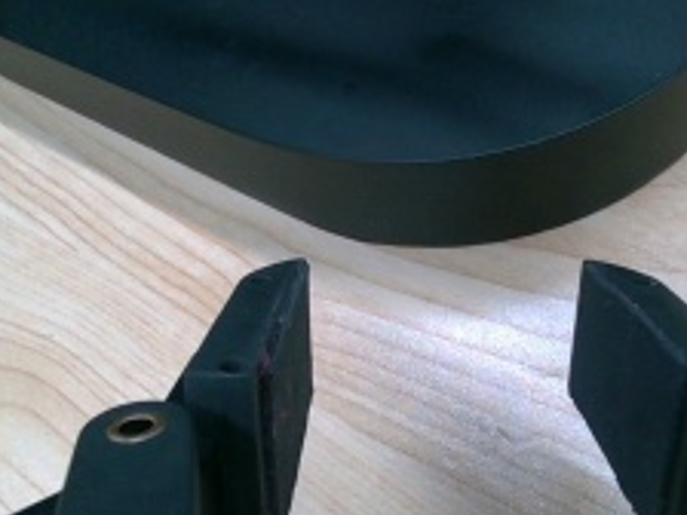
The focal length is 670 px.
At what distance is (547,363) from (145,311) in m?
0.098

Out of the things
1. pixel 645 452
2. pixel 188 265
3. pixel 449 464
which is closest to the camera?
pixel 645 452

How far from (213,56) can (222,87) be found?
0.016 metres

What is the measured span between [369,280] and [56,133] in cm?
12.5

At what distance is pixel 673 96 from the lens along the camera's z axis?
129mm

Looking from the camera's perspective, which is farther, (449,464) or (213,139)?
(213,139)

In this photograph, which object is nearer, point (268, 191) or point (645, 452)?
point (645, 452)

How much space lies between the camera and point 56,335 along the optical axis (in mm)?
172

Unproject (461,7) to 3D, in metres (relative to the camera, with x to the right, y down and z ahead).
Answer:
(0.035, -0.074, 0.198)

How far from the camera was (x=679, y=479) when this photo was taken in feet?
0.235

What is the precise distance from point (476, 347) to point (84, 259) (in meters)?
0.110

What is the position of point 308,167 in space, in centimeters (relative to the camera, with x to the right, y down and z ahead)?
(-0.7, -1.9, 14.5)

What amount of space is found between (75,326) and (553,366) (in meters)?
0.117

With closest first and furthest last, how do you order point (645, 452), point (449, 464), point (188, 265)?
point (645, 452) < point (449, 464) < point (188, 265)

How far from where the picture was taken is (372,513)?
0.413ft

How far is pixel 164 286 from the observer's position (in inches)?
6.78

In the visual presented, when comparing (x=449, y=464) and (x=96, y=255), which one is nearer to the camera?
(x=449, y=464)

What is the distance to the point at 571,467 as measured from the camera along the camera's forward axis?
121 mm

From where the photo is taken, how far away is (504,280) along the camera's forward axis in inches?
5.78

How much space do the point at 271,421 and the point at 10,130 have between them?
7.62 inches

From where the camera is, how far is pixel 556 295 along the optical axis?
0.141 meters

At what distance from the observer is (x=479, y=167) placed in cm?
13.0

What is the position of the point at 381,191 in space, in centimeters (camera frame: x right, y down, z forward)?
(0.8, -1.4, 14.1)
